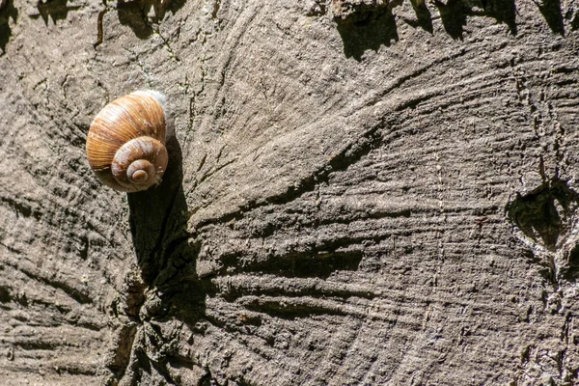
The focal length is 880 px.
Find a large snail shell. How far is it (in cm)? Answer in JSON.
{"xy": [129, 142], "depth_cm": 32.9}
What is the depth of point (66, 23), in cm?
36.1
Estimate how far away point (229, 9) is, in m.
0.33
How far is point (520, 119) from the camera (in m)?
0.28
